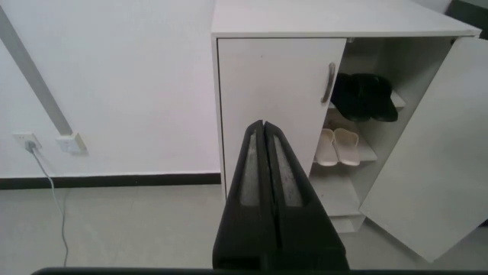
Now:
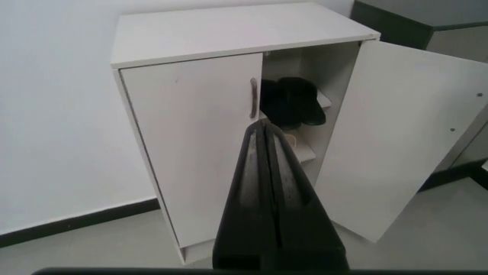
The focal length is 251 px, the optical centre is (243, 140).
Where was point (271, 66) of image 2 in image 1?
[348, 60]
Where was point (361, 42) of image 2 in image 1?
[454, 39]
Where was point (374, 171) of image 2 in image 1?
[443, 181]
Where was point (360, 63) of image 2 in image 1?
[449, 61]
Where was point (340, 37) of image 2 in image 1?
[432, 30]
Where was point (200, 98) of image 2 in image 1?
[280, 75]
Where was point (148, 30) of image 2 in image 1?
[242, 10]
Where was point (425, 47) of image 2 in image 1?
out of view
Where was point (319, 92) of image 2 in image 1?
[394, 92]
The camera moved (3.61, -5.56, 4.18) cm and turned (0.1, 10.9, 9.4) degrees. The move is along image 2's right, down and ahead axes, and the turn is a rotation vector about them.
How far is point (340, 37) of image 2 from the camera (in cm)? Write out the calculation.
Same point in image 1: (432, 30)
Lens distortion: small
Corrected for the turn = (432, 30) rotated by (-0.1, -10.9, -9.4) degrees = (349, 19)
Disparity in y = 19 − 37 = -18 px
Pixels from centre = 19 − 140 = -121 px
Depth = (focal length × move down − pixels from centre × move ahead) / disparity = (251 × (-5.56) − (-121) × 4.18) / (-18) = (-1395.56 − (-505.78)) / (-18) = -889.78 / (-18) = 49.4 cm
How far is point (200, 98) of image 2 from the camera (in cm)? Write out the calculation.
Same point in image 1: (280, 75)
Lens distortion: small
Corrected for the turn = (280, 75) rotated by (-0.1, -10.9, -9.4) degrees = (221, 75)
Disparity in y = 75 − 98 = -23 px
Pixels from centre = 75 − 140 = -65 px
Depth = (focal length × move down − pixels from centre × move ahead) / disparity = (251 × (-5.56) − (-65) × 4.18) / (-23) = (-1395.56 − (-271.7)) / (-23) = -1123.86 / (-23) = 48.9 cm
